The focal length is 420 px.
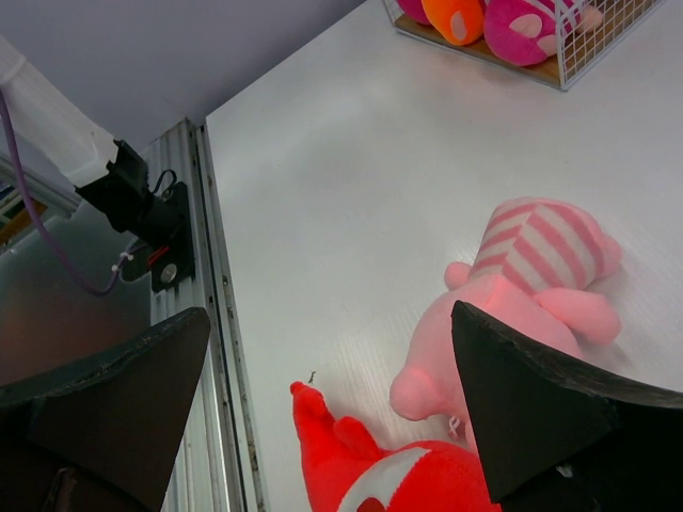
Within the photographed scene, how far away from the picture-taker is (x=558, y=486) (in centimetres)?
7.5

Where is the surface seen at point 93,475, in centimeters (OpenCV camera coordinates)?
(-4.8, 4.2, 8.0)

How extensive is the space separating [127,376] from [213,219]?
0.539 m

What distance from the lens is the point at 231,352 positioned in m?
0.471

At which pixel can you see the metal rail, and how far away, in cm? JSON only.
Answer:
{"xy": [226, 372], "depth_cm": 45.9}

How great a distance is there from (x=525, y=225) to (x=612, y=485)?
25.9 cm

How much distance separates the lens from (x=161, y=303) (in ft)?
1.847

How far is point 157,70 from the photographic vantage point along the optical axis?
2.377 feet

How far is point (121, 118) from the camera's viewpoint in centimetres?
76.5

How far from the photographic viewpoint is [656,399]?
6.4 cm

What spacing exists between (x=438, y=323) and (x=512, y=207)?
4.15 inches

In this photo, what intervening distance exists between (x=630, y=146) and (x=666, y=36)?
0.136 m

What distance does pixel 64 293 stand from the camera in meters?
0.701

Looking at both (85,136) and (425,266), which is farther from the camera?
(85,136)

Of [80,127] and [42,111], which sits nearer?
[42,111]

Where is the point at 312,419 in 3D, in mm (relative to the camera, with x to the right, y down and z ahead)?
(-24, 123, 323)

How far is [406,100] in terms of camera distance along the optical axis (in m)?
0.536

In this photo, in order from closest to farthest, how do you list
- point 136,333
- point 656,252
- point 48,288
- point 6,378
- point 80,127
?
point 656,252 < point 80,127 < point 136,333 < point 6,378 < point 48,288
